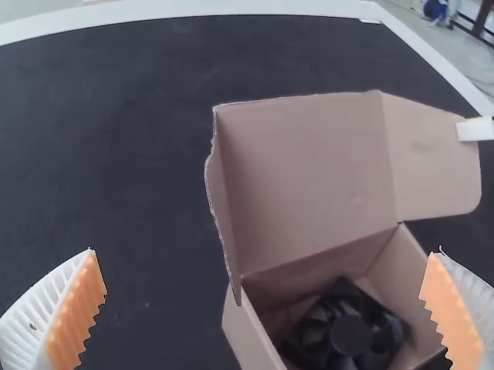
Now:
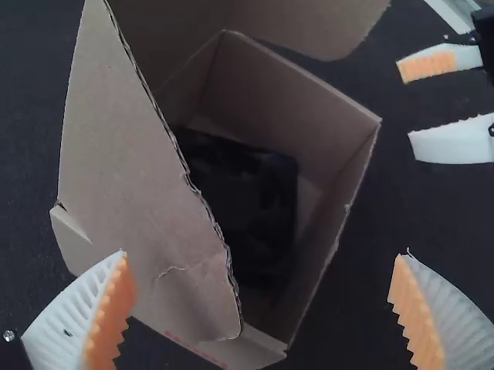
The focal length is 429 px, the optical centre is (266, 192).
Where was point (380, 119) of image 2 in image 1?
hidden
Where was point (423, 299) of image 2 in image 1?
on the gripper
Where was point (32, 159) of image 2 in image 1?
[186, 348]
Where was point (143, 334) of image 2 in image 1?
out of view
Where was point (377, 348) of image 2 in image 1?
out of view
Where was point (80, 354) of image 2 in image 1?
on the gripper
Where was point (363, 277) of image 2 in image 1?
out of view
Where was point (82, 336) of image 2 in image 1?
on the gripper
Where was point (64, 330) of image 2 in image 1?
on the gripper
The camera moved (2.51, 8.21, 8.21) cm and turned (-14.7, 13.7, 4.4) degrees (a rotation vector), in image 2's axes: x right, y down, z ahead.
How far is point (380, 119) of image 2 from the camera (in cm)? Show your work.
In image 1: hidden, so can't triangulate
Estimated depth ~ 27.2 cm
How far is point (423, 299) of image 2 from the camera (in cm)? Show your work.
In image 1: it moves with the camera, so can't triangulate
Estimated depth ~ 10.5 cm
